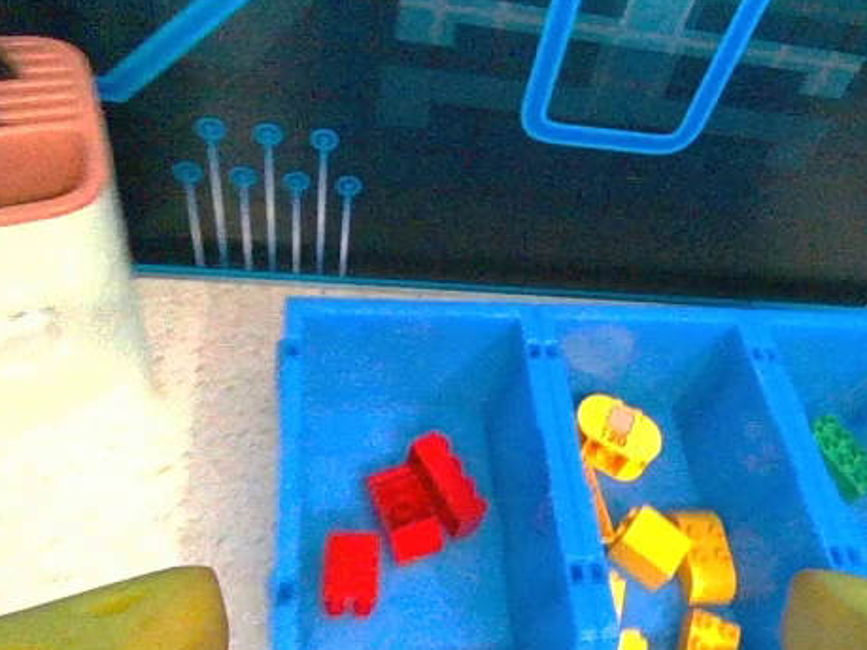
Gripper yanks the yellow lego at (648, 548) sideways, camera view: which way does it go, left or right?
left
If the red lego at (350, 552) and the yellow brick at (707, 575) were packed in a box in reverse order from how the photo shows them, which side would the red lego at (350, 552) be on, left or right?
right
Which half of the photo, left or right, would you crop off to keep the yellow brick at (707, 575)?
left
Seen from the camera, which direction should I sweep my arm to get from the red lego at (350, 552) over to the yellow lego at (648, 548): right or left?
right
